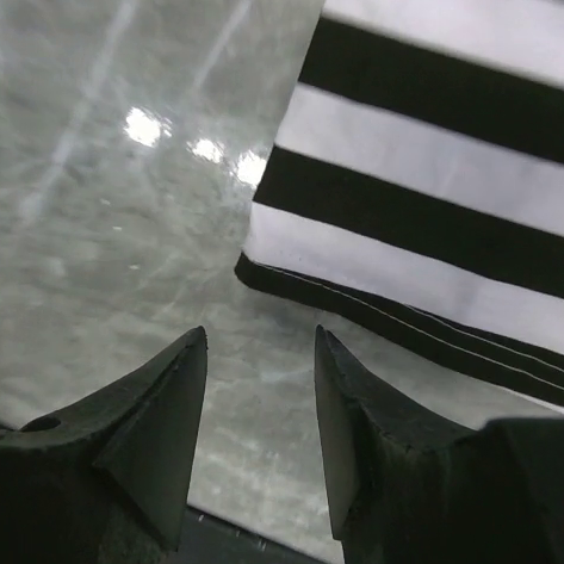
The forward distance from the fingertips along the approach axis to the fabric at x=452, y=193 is 3.4 cm.
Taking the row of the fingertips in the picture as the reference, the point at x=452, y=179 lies above it.
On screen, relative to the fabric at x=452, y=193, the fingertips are lower.
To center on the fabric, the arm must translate right.
